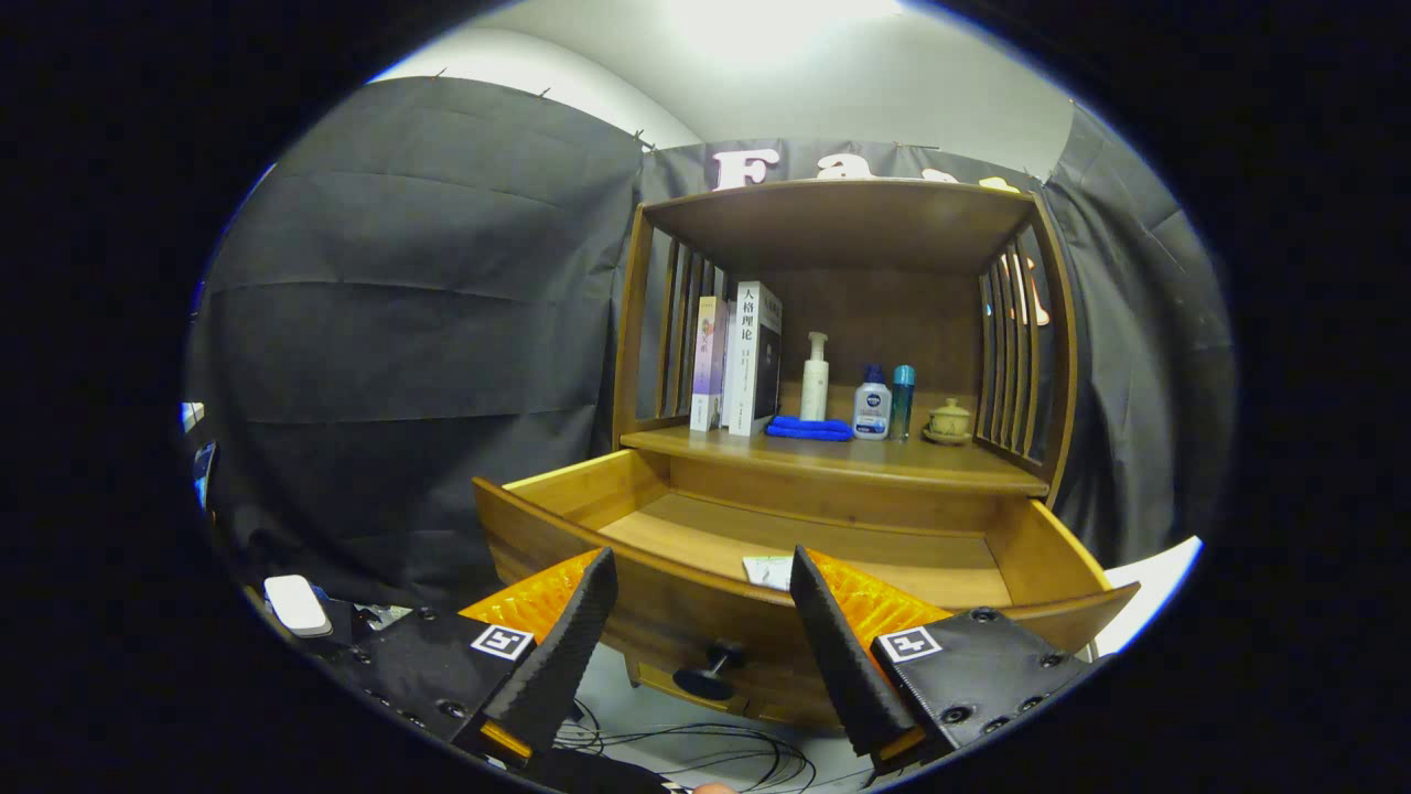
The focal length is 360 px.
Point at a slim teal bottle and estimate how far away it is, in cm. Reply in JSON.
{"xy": [904, 378], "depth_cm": 53.7}
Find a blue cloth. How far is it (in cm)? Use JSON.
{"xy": [825, 431], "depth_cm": 53.5}
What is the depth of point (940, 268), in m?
0.543
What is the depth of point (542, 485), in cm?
33.1
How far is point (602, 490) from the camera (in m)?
0.417
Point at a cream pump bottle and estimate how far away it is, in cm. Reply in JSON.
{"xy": [816, 367], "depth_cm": 59.3}
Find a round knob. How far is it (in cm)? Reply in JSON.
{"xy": [728, 654], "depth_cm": 17.1}
